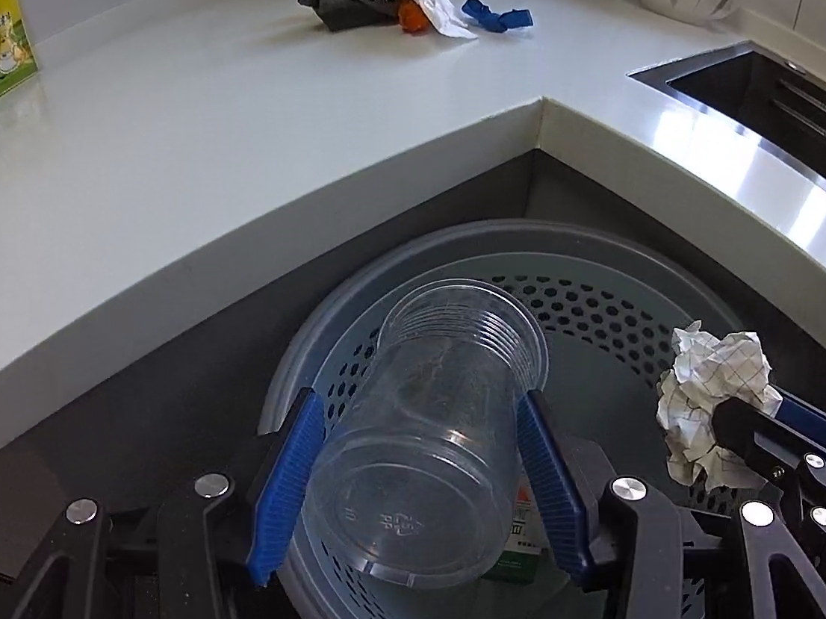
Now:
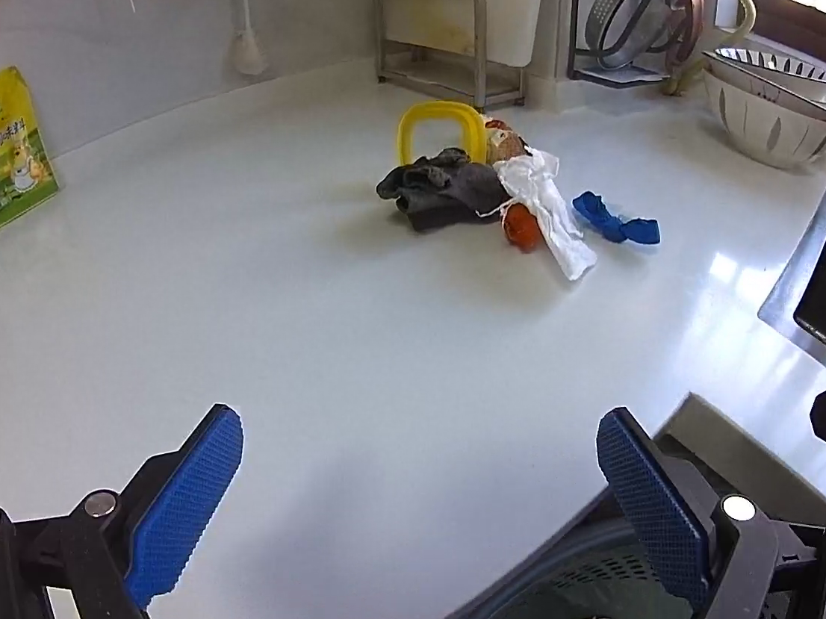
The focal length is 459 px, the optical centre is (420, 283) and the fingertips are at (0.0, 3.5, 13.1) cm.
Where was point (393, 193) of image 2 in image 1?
out of view
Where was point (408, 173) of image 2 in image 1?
out of view
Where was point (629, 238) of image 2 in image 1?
[508, 28]
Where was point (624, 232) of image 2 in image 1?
[503, 23]
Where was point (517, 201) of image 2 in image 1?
out of view
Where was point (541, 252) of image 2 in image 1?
[427, 33]
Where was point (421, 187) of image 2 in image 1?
out of view
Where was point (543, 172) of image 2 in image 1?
out of view
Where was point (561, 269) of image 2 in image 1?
[441, 38]
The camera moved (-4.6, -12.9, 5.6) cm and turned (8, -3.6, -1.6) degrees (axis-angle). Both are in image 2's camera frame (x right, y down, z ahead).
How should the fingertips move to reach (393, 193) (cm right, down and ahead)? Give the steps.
Match in image 1: out of view, so can't triangulate
Estimated depth ≈ 29.0 cm
Right of the camera = (x - centre x) · depth / focal length = (393 - 420) · 29.0 / 459 = -1.7 cm
Down from the camera = (y - centre y) · depth / focal length = (193 - 283) · 29.0 / 459 = -5.7 cm
Offset = (right, down, depth) - fingertips = (-1.7, -5.7, 29.0) - (0.0, 3.5, 13.1) = (-1.7, -9.2, 15.9) cm
Is that point where the fingertips would close? no
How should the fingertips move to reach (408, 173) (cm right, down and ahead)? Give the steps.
Match in image 1: out of view, so can't triangulate
Estimated depth ≈ 28.8 cm
Right of the camera = (x - centre x) · depth / focal length = (408 - 420) · 28.8 / 459 = -0.8 cm
Down from the camera = (y - centre y) · depth / focal length = (173 - 283) · 28.8 / 459 = -6.9 cm
Offset = (right, down, depth) - fingertips = (-0.8, -6.9, 28.8) - (0.0, 3.5, 13.1) = (-0.8, -10.4, 15.7) cm
Is that point where the fingertips would close? no
